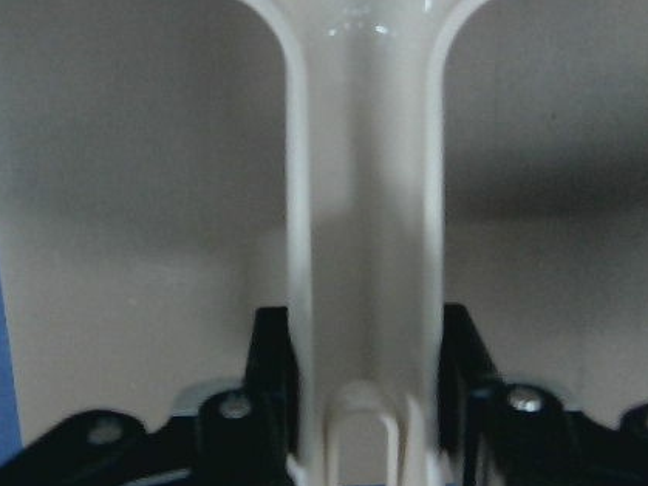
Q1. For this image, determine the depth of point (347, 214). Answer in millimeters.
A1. 151 mm

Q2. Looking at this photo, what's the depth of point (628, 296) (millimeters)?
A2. 234 mm

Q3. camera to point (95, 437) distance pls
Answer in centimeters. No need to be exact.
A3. 10 cm

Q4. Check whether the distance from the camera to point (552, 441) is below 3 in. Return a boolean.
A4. False

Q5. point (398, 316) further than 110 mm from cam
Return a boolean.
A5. True

